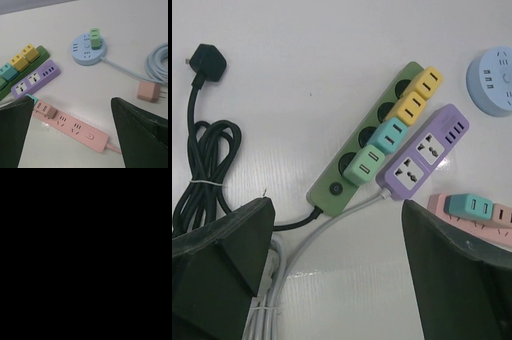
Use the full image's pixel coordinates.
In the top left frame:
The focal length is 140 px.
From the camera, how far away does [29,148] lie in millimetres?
348

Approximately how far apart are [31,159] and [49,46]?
1.187ft

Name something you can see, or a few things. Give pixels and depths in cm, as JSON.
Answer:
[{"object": "loose pink plug", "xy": [150, 92], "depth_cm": 33.1}, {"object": "pink strip", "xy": [75, 127], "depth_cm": 32.4}]

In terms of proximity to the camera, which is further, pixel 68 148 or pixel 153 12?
pixel 153 12

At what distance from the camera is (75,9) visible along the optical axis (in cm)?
55.4

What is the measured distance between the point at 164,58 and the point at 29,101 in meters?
0.372

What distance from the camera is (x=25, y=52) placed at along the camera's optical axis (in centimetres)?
39.4

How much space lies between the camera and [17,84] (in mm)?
407

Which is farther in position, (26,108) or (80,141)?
(80,141)

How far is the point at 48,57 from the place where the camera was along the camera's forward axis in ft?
1.520

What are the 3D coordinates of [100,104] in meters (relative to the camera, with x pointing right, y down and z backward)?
(0.044, 0.054, -0.366)

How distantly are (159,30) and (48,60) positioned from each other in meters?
0.354

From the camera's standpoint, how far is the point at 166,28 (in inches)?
16.96

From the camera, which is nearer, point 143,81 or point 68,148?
point 68,148

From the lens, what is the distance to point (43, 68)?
41.4 centimetres

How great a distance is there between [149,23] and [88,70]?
0.251 m

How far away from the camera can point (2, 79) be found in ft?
1.281

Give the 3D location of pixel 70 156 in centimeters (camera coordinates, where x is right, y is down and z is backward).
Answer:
(-3.3, 17.2, -32.5)
